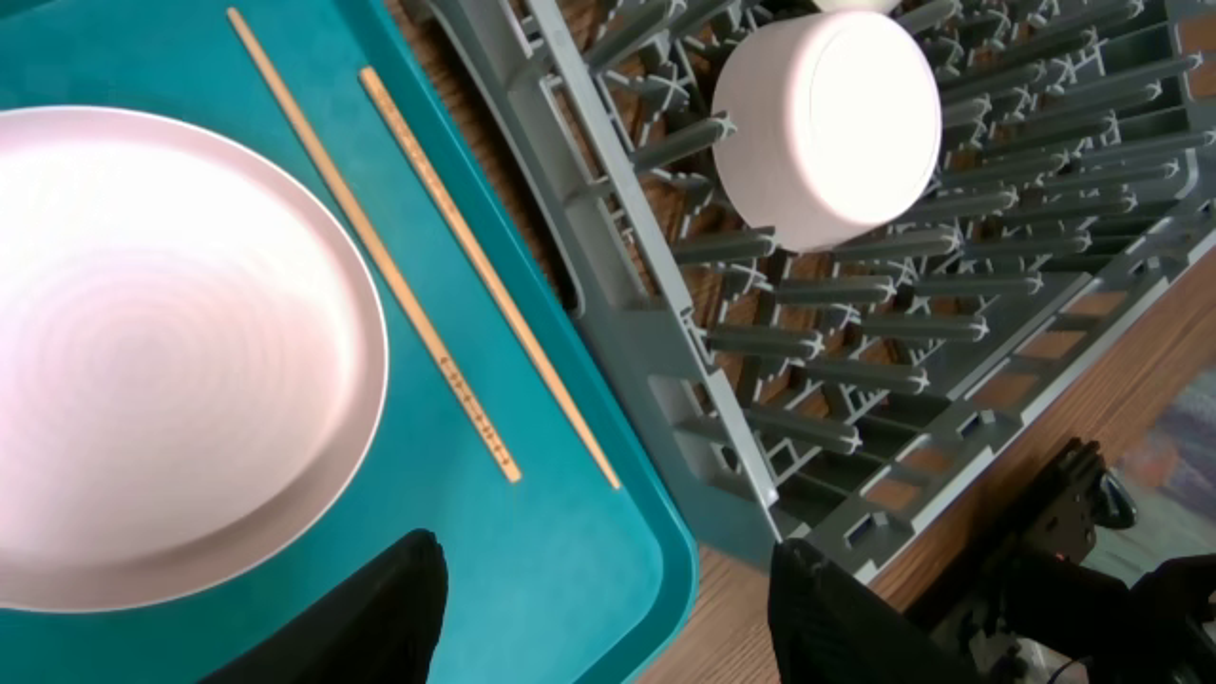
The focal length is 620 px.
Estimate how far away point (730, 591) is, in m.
0.379
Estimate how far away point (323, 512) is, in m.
0.257
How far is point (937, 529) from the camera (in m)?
0.453
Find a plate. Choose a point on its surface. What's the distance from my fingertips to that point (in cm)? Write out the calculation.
Where the fingertips would meet: pixel (603, 562), depth: about 9.5 cm
Plate: pixel (164, 361), depth: about 24.7 cm
Ahead = object depth - fingertip depth = 24.7 - 9.5 = 15.2 cm
Right of the fingertips: about -17.9 cm
Down from the fingertips: about -2.6 cm
Distance = sqrt(ahead^2 + right^2 + down^2) = sqrt(15.2^2 + (-17.9)^2 + (-2.6)^2) = 23.6 cm
